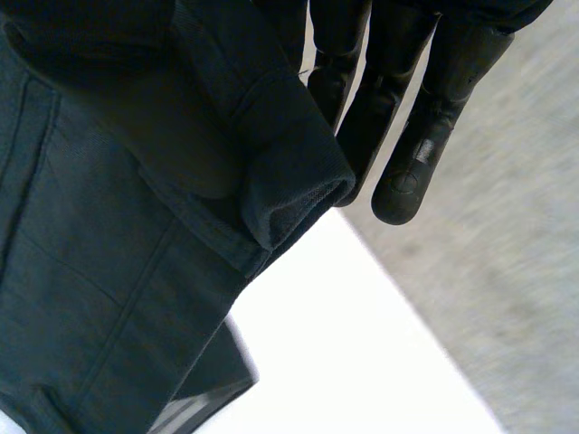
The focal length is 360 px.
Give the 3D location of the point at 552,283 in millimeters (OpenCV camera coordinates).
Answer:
(419, 109, 555)

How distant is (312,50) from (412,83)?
0.775ft

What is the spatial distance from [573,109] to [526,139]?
6.9 cm

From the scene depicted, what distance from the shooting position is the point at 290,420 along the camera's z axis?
0.375 metres

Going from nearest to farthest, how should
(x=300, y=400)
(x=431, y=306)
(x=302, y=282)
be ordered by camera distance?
(x=300, y=400) → (x=302, y=282) → (x=431, y=306)

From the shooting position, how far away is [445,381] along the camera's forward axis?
1.972 feet

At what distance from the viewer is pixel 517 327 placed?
1.927ft

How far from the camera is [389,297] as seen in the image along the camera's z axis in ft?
2.156

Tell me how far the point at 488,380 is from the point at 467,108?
47.4cm

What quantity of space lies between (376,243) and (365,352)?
256 millimetres

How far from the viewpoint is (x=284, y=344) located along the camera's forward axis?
1.393 ft

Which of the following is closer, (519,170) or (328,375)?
(328,375)

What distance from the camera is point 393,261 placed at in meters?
0.701

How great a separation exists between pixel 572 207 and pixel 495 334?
24.0cm

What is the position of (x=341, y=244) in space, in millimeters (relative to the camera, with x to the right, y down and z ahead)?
(103, 57, 667)

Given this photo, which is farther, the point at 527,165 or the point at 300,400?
the point at 527,165

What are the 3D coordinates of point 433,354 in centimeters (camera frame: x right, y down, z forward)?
(26.2, 25.0, 62.8)

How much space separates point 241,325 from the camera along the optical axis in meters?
0.404

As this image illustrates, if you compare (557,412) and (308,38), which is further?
(308,38)

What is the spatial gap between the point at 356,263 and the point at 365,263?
0.034 m

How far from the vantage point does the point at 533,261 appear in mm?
567

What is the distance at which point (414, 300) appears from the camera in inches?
26.83

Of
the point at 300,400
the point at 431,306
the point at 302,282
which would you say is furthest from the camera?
the point at 431,306
